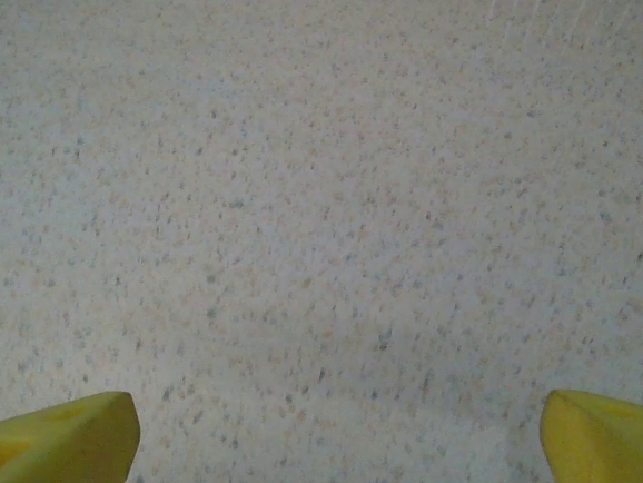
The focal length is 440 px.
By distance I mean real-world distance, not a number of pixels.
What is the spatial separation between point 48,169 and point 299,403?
0.191m

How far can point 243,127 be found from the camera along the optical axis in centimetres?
25.8

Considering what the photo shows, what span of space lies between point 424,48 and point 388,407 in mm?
244

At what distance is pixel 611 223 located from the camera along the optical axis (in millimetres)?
211

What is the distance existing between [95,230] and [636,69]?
0.343 meters

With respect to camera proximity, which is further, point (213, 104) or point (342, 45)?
point (342, 45)

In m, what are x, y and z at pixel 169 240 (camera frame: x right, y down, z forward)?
(-0.073, 0.000, 0.212)

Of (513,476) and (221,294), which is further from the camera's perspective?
(221,294)

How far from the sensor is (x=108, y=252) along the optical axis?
21.0 cm

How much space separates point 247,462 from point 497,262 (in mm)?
136

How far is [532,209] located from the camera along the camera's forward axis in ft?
0.711

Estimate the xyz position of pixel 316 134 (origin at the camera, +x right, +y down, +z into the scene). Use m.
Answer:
(-0.003, -0.062, 0.253)

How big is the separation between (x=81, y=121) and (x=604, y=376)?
0.302m

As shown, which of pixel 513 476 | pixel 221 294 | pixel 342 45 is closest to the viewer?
pixel 513 476

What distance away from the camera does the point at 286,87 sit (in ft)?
0.915

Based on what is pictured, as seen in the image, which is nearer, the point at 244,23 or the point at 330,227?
the point at 330,227

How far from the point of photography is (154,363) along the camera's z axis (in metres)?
0.177

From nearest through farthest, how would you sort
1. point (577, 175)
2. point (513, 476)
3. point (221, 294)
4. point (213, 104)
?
point (513, 476) → point (221, 294) → point (577, 175) → point (213, 104)

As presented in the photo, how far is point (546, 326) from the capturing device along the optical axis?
0.592 ft

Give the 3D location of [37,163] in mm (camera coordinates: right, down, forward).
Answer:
(-159, -44, 246)

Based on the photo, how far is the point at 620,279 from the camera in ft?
0.630

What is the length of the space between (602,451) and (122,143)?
0.261 metres

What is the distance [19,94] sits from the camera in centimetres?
28.3
